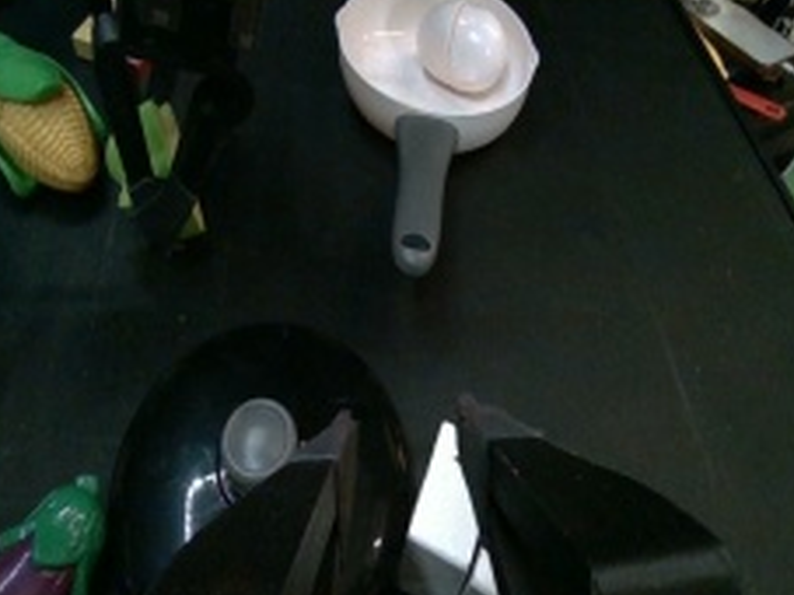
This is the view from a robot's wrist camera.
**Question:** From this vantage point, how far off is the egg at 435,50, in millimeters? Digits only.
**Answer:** 323

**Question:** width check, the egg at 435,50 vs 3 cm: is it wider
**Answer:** Yes.

